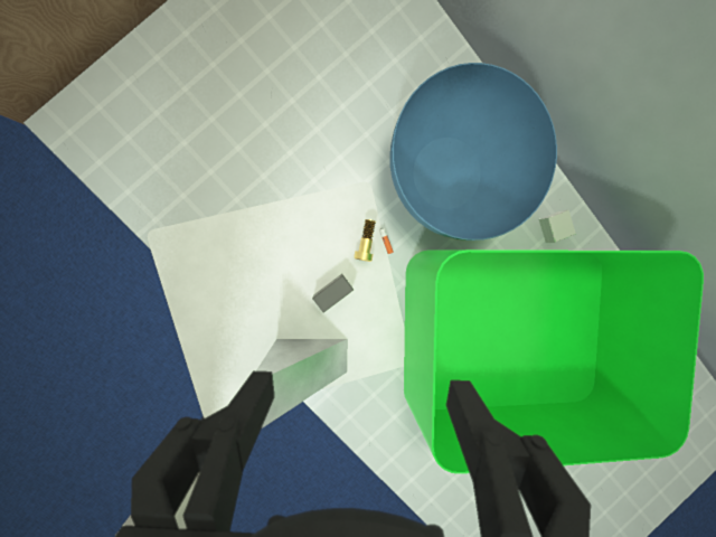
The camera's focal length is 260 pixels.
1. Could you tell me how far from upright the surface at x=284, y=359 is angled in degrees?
About 0 deg
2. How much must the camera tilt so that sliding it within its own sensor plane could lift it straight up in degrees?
About 83 deg
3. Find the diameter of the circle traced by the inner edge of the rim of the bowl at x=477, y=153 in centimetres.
About 23.0 centimeters
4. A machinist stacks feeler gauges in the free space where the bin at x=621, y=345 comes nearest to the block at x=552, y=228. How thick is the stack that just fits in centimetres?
About 1.4 centimeters
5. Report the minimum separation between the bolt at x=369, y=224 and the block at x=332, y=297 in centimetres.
About 3.2 centimeters
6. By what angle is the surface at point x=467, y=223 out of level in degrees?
About 47 deg
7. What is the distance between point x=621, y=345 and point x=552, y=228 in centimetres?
About 23.6 centimeters
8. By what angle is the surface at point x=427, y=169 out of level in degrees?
About 0 deg
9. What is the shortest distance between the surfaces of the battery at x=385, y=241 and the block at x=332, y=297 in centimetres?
About 8.1 centimeters
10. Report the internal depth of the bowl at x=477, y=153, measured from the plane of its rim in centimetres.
About 9.3 centimeters
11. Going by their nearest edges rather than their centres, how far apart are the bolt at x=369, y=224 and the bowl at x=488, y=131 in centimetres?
About 5.3 centimeters
